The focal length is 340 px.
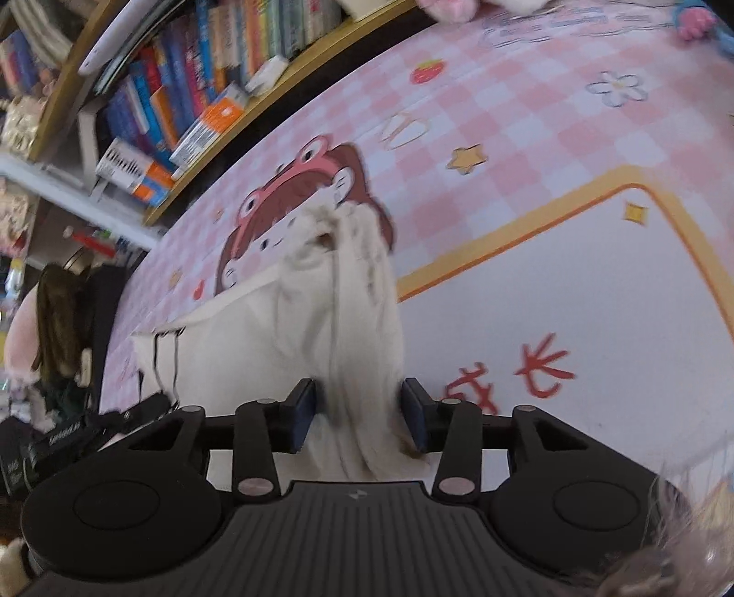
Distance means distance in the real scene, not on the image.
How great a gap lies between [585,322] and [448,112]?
0.603 ft

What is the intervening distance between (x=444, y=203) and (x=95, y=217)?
618mm

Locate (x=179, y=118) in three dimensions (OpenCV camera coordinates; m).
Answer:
(-0.287, -0.307, 0.446)

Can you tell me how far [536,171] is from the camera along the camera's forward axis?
0.162 m

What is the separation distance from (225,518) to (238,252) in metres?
0.312

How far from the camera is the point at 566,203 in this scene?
14.5cm

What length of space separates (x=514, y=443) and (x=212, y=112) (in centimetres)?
51.8

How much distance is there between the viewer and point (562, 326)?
130 millimetres

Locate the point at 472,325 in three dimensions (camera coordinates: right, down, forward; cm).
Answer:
(5.7, 0.9, 15.8)

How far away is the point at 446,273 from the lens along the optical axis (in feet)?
0.582

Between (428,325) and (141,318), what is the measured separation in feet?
1.597

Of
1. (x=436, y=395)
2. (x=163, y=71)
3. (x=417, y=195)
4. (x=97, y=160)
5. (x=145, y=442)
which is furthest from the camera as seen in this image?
(x=97, y=160)

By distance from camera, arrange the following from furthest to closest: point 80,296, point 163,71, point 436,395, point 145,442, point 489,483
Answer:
1. point 80,296
2. point 163,71
3. point 436,395
4. point 489,483
5. point 145,442

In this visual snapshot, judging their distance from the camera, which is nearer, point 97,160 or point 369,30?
point 369,30

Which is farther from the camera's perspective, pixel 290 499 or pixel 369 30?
pixel 369 30

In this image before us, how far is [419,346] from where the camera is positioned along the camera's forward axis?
0.561ft

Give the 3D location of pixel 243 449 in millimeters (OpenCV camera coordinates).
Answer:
(-24, 31, 68)

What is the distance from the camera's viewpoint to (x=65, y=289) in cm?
51.4

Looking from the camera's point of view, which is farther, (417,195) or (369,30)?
(369,30)

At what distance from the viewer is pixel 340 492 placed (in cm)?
5.5

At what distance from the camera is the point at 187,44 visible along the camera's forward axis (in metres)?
0.337

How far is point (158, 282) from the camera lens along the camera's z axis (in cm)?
48.0

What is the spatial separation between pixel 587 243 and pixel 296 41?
17.89 inches
